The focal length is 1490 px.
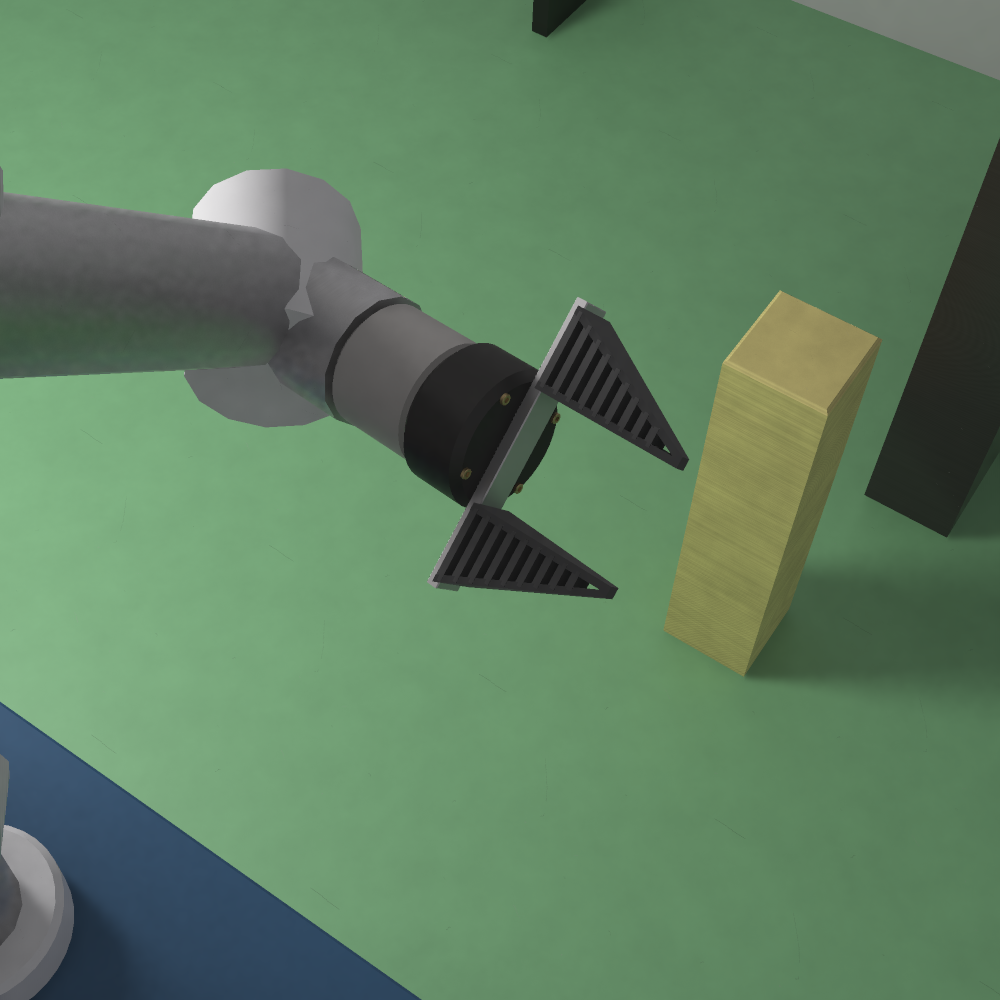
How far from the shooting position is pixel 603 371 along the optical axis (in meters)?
0.589

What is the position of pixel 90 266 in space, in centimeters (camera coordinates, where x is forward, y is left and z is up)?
(50.3, 13.8, 7.9)

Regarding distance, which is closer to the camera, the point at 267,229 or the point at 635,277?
the point at 267,229

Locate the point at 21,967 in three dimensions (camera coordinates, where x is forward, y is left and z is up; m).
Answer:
(0.812, 0.260, -0.254)

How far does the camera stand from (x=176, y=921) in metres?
0.865

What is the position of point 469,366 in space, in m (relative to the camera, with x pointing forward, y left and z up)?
(0.605, 0.012, 0.054)

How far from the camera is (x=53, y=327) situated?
488mm

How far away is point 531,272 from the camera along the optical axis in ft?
7.294

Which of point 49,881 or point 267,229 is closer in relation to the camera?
point 267,229

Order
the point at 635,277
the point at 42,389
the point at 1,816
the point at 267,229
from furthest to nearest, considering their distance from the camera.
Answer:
the point at 635,277, the point at 42,389, the point at 1,816, the point at 267,229

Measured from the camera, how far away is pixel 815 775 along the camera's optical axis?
1.756 meters

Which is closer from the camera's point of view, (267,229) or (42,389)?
(267,229)

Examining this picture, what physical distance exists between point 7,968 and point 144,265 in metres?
0.459

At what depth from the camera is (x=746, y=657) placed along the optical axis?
1.792 meters

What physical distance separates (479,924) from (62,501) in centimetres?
78.9

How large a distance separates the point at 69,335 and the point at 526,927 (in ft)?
4.159

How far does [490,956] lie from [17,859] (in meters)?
0.867

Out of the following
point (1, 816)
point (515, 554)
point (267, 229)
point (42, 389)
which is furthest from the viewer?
point (42, 389)

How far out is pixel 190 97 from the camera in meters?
2.435

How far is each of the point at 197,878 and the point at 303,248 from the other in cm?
40.9

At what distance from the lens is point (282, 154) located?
2361 mm

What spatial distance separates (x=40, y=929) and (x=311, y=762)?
92.8 cm

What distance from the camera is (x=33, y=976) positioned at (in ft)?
2.690
